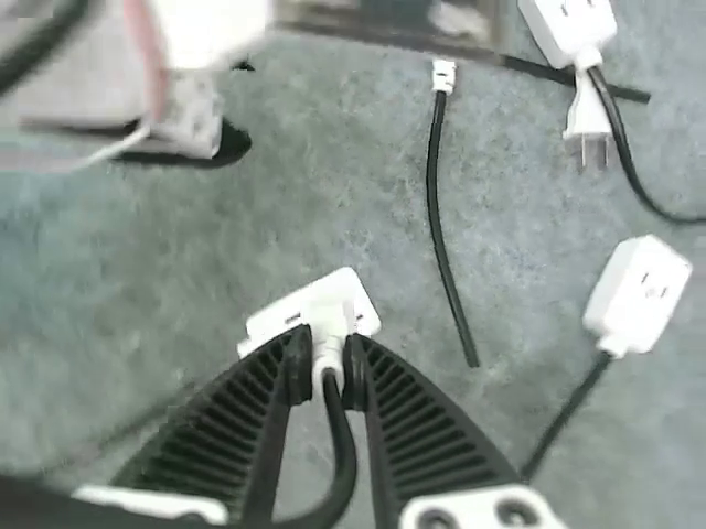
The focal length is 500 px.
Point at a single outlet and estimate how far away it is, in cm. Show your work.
Position in the image: (638, 290)
Endpoints: (605, 351), (664, 243)
Apparent size = sqrt((664 - 605)**2 + (351 - 243)**2) = 123 px
Real size ~ 5.8 cm
Distance = focal length * real size / apparent size = 500 * 5.8 / 123 = 23.6 cm
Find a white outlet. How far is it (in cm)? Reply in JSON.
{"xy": [566, 24], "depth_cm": 22.8}
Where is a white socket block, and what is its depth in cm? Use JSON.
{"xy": [323, 289], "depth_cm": 20.2}
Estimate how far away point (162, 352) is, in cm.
20.6
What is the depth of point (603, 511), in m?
0.239
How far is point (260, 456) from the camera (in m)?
0.088
